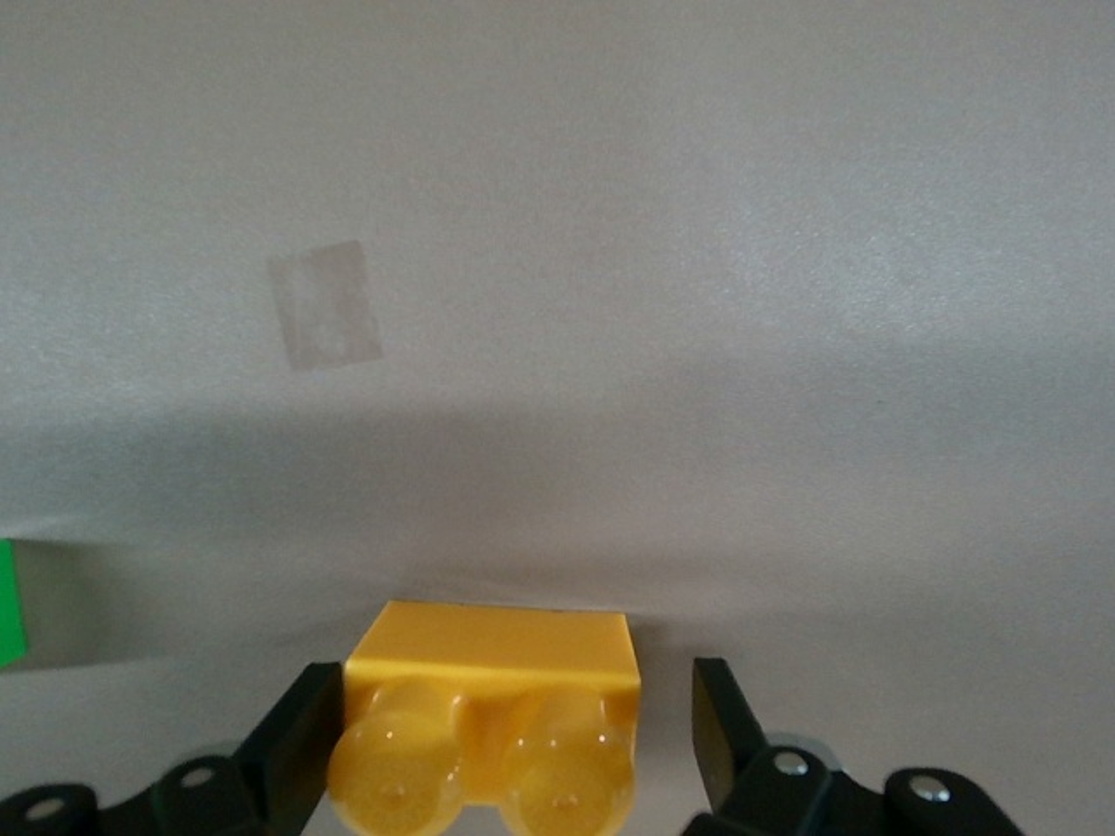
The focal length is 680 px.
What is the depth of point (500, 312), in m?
0.17
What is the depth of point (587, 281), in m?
0.17
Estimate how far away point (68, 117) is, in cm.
16.2
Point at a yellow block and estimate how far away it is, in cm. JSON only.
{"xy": [500, 706], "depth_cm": 14.1}
